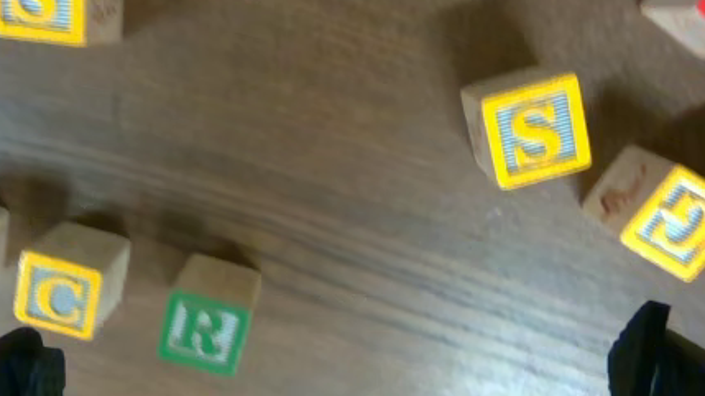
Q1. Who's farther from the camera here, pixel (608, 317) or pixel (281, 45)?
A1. Pixel (608, 317).

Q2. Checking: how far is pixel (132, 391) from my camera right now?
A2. 239 millimeters.

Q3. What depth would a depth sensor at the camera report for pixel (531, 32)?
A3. 194 millimeters.

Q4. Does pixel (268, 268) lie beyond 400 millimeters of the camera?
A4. No.

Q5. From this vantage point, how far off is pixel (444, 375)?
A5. 240 millimeters.

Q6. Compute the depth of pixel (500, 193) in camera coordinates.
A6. 214 millimeters.

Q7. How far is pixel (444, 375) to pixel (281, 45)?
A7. 156 millimeters.

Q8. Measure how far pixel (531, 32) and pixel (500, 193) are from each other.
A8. 61 millimeters.

